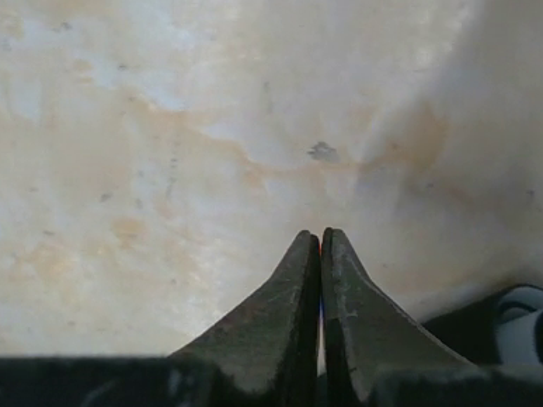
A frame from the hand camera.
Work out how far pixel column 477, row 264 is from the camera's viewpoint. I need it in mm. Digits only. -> 161
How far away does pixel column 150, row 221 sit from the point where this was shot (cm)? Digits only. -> 21.1
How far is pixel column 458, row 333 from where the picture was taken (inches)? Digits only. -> 6.6
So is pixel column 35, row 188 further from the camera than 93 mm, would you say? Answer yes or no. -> Yes
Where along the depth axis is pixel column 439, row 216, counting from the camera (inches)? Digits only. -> 6.3
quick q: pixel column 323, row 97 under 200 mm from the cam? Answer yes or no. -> Yes
